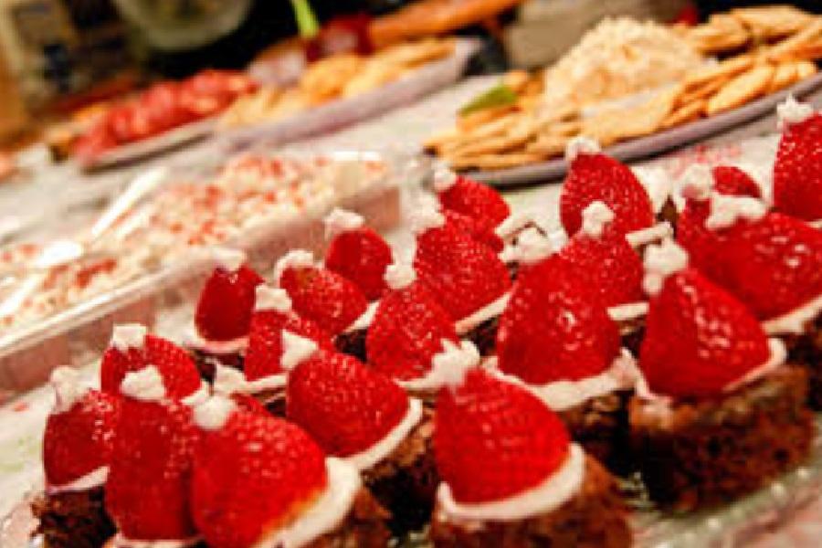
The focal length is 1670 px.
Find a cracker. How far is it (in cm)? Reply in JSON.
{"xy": [741, 89], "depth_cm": 75.1}
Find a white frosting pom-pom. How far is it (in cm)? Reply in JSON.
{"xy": [732, 211], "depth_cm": 44.7}
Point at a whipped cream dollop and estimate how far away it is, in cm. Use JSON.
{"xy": [524, 500], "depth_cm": 40.9}
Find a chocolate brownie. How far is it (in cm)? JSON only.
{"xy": [721, 441], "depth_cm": 41.9}
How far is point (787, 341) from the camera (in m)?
0.442
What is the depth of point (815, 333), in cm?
44.3
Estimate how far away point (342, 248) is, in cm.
60.0
